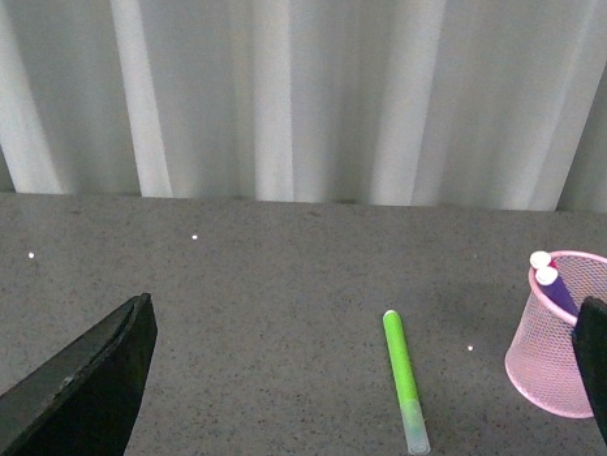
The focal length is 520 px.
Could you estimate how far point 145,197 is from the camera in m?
0.658

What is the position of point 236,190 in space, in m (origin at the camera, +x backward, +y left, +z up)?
(-0.705, 0.091, 0.051)

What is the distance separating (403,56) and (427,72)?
31 millimetres

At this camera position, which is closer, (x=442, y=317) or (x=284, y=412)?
(x=284, y=412)

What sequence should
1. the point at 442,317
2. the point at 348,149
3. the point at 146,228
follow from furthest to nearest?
the point at 348,149 → the point at 146,228 → the point at 442,317

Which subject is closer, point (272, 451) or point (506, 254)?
point (272, 451)

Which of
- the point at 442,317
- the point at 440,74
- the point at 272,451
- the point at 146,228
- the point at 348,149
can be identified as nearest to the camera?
the point at 272,451

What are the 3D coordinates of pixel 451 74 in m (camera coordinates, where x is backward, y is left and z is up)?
(-0.557, -0.161, 0.167)

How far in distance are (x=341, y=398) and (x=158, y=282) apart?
219mm

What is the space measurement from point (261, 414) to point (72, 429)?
0.342 m

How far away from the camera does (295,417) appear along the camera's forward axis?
0.396 meters

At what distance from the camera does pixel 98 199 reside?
0.646 meters

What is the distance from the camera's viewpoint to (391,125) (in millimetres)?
598

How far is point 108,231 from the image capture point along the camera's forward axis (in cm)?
58.9

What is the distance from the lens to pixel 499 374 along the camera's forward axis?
0.434m

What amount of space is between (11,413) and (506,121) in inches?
25.49

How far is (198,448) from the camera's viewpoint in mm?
372

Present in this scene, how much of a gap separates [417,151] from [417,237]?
0.101 m

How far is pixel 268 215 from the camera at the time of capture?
2.054 ft

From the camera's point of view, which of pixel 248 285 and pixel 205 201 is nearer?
pixel 248 285

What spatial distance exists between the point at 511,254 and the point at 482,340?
0.149 metres

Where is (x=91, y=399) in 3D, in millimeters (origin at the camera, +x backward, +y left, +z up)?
(-78, 31, -25)

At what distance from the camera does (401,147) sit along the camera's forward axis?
60.8 centimetres
